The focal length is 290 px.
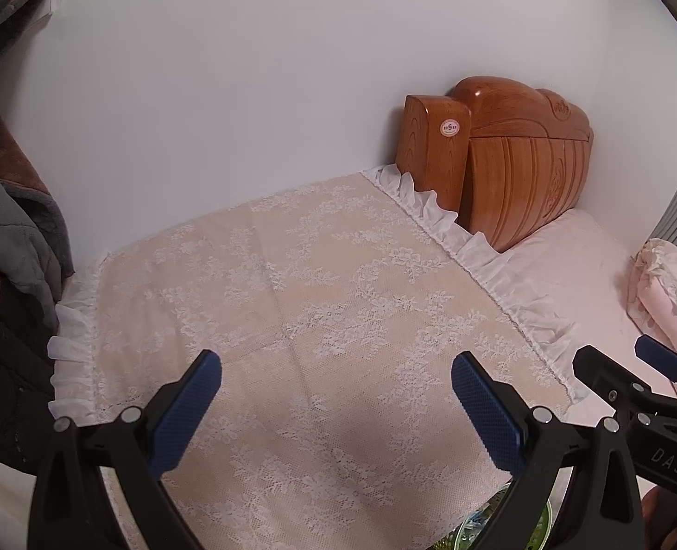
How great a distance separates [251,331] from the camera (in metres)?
0.337

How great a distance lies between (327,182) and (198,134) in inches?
10.83

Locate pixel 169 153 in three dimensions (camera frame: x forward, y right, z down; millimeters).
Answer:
(379, -277, -201)

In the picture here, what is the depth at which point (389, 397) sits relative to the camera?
11.32 inches

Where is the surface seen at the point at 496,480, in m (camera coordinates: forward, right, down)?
(0.214, 0.173, 0.222)

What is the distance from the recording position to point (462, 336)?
34.0 centimetres

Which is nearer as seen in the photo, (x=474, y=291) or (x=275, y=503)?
(x=275, y=503)

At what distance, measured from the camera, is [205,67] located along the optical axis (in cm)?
31.9

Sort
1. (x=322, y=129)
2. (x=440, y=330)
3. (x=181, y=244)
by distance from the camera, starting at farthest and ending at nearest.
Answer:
1. (x=322, y=129)
2. (x=181, y=244)
3. (x=440, y=330)

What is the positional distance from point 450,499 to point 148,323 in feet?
1.405

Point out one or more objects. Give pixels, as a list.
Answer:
- green basket (538,534)
- lace cloth (294,328)

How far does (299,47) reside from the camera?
1.192 ft

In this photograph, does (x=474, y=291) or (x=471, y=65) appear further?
(x=471, y=65)

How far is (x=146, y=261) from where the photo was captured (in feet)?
1.314

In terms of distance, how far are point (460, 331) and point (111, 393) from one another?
1.521 feet

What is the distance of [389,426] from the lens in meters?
0.266

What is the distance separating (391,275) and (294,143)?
0.983ft

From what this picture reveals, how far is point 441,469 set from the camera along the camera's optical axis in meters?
0.230
